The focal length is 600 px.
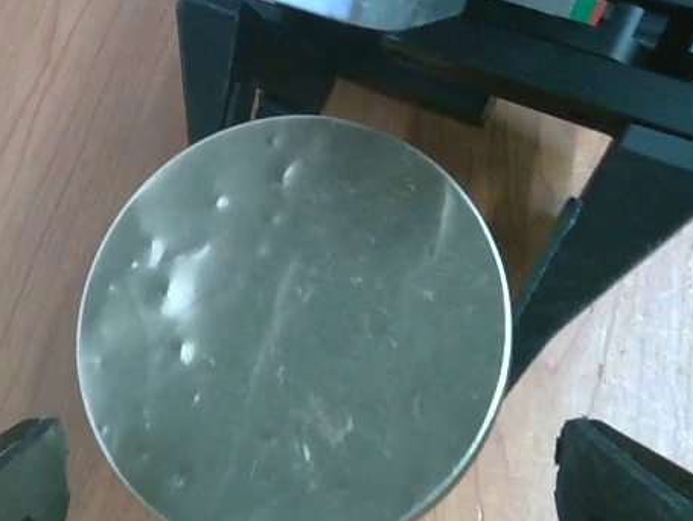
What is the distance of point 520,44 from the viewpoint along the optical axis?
115mm

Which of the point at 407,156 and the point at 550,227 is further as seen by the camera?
the point at 550,227

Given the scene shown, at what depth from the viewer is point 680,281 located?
18.0 cm

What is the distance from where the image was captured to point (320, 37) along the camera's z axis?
6.21 inches

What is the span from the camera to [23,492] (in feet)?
0.262

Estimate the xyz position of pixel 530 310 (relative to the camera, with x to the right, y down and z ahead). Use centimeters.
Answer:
(3.9, 1.0, 12.8)

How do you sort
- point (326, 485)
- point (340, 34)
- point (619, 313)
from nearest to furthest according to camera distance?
1. point (326, 485)
2. point (340, 34)
3. point (619, 313)

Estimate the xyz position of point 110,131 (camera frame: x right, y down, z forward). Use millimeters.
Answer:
(-81, -44, 198)

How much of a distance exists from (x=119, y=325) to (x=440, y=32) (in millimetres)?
86

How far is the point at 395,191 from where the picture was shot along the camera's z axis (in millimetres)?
118

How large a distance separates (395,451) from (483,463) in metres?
0.076

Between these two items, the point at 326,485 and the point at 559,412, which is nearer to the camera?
the point at 326,485

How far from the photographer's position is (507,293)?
4.28 inches

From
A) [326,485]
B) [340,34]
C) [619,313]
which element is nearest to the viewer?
[326,485]

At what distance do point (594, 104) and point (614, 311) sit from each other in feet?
0.282

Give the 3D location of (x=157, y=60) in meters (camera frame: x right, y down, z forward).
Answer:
(-0.067, -0.071, 0.205)

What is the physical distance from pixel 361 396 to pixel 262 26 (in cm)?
9.1

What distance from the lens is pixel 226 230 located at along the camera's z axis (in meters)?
0.118

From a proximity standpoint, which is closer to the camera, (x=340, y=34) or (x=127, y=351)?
(x=127, y=351)

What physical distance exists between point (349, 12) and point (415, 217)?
54mm

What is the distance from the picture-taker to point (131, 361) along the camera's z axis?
4.36 inches

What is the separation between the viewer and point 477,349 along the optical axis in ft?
0.347

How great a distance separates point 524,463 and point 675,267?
7.4cm
